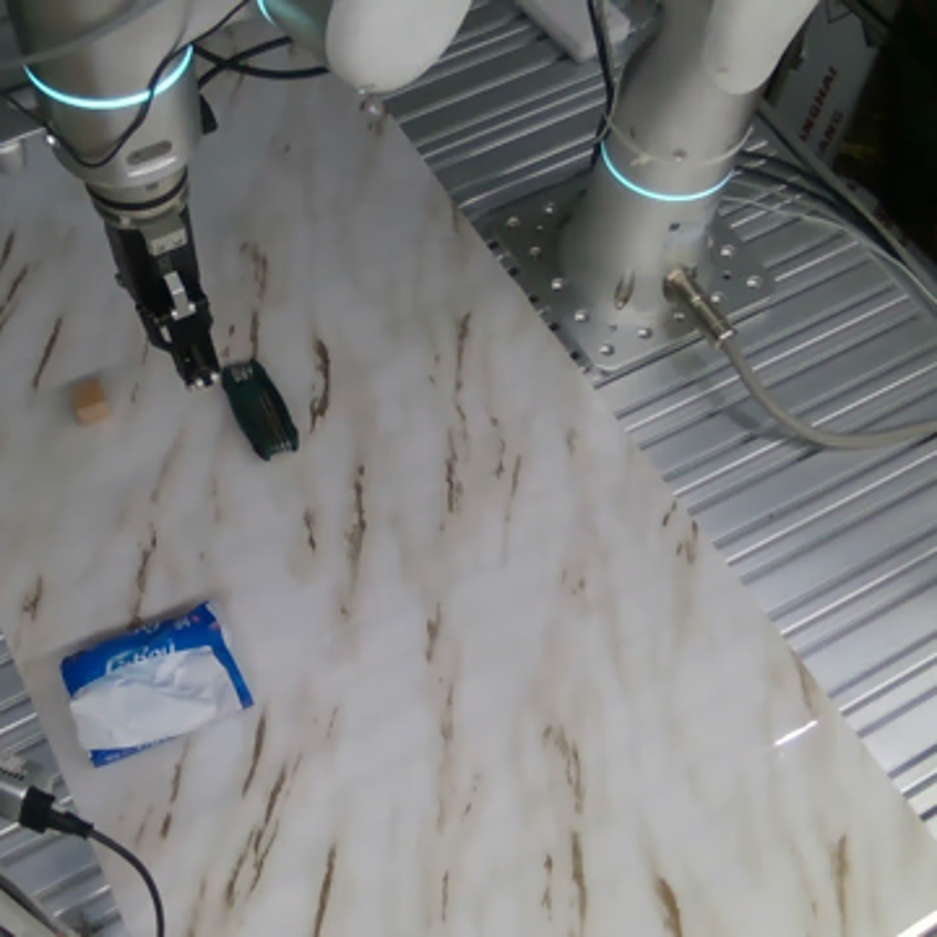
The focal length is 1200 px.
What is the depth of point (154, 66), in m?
0.683
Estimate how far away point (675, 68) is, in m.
0.975
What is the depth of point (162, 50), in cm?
68.1
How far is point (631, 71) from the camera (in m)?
1.027
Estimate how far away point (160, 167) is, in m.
0.750
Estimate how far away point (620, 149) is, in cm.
107.7
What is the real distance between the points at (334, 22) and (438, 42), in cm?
6.9
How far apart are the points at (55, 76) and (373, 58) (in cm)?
18.3
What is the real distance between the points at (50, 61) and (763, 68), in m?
0.593
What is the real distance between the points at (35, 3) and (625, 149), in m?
0.598
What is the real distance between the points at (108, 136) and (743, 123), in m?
0.582
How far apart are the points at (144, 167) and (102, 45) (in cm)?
10.1
